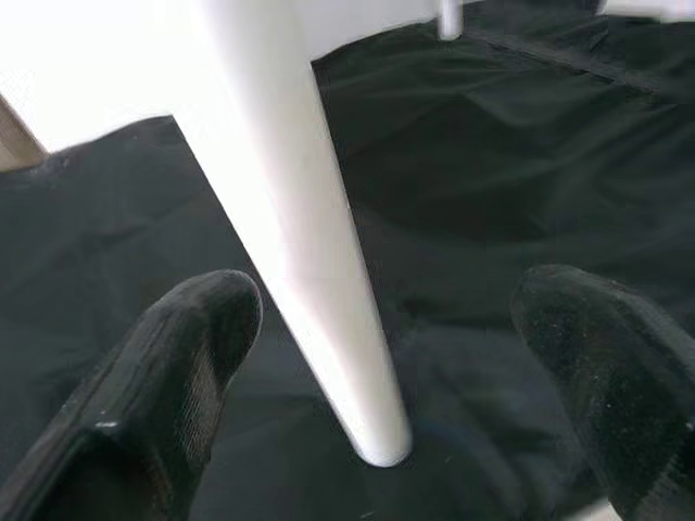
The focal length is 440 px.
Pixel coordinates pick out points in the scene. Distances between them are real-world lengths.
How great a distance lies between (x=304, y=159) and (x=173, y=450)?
6.3cm

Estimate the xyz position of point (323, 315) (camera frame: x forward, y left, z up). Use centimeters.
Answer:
(12.9, 0.8, -1.6)

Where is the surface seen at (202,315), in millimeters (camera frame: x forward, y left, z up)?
(74, 25, -9)

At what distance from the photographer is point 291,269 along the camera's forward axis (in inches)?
4.56

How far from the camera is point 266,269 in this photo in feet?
0.388

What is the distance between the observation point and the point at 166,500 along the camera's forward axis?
0.209 feet

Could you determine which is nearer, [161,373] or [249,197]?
[161,373]

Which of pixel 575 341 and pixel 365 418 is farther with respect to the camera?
pixel 365 418

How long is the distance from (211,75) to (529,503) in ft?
0.663

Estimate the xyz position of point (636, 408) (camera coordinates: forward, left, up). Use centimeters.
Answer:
(6.5, -4.2, -2.2)

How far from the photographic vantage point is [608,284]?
7.7 cm

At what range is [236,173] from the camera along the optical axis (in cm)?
9.4

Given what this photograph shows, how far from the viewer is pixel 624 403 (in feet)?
0.221

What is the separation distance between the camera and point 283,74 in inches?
3.39

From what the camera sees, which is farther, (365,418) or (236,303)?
(365,418)

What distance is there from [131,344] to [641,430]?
76mm

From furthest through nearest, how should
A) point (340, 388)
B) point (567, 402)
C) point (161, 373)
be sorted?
point (340, 388)
point (567, 402)
point (161, 373)

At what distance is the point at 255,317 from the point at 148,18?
64 millimetres

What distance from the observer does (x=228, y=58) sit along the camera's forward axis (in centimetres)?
7.9

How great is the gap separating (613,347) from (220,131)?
3.14 inches

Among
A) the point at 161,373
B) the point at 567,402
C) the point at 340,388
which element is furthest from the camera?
the point at 340,388

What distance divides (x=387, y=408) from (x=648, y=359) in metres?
0.120

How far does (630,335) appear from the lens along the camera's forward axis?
6.6 centimetres
